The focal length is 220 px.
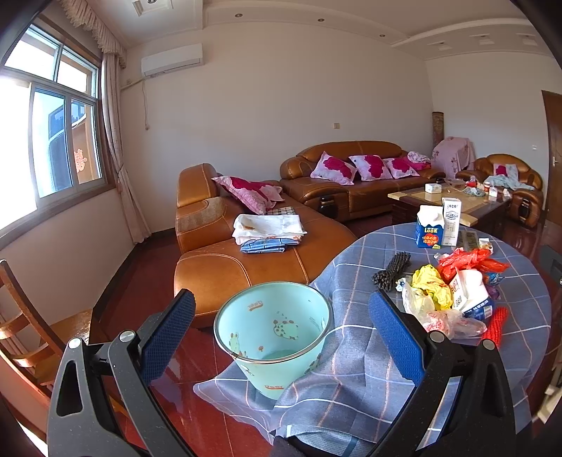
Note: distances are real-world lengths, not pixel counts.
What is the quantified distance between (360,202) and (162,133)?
244.5 centimetres

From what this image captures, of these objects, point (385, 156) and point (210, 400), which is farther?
point (385, 156)

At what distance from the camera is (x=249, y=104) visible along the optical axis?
240.2 centimetres

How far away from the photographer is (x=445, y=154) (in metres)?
2.828

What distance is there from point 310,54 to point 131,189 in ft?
9.903

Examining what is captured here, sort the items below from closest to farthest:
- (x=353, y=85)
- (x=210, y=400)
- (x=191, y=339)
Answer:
(x=210, y=400)
(x=191, y=339)
(x=353, y=85)

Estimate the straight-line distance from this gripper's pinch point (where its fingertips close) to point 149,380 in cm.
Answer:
9.2

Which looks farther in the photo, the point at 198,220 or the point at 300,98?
the point at 300,98

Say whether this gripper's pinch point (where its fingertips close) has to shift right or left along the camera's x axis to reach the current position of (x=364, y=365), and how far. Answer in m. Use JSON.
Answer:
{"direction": "right", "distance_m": 0.121}

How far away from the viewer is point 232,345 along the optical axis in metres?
0.413

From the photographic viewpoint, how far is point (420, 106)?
313.2cm

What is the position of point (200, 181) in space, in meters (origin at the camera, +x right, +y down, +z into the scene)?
(-0.590, -0.359, 1.484)

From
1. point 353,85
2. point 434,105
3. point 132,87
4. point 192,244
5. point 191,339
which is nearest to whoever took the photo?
point 191,339

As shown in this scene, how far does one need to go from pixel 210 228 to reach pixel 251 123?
1.834 metres

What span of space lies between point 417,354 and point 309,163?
2.626 meters

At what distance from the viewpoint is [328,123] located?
109.27 inches

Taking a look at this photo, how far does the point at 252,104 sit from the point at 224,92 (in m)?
0.387

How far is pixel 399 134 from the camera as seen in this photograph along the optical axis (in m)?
3.143

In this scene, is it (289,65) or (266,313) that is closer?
(266,313)

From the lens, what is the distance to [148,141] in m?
2.146

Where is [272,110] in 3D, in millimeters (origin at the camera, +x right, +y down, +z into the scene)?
(-113, -1558, 2512)

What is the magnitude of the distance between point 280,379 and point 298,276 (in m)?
0.649

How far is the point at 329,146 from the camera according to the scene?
2642mm

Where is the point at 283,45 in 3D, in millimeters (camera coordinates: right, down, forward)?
(36, -2599, 2212)

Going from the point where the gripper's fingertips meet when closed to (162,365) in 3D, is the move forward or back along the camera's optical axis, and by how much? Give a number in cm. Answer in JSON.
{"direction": "back", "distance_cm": 6.0}

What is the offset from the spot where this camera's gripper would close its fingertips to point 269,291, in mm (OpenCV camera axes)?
(-28, 103, 354)

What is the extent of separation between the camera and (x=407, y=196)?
1.503 m
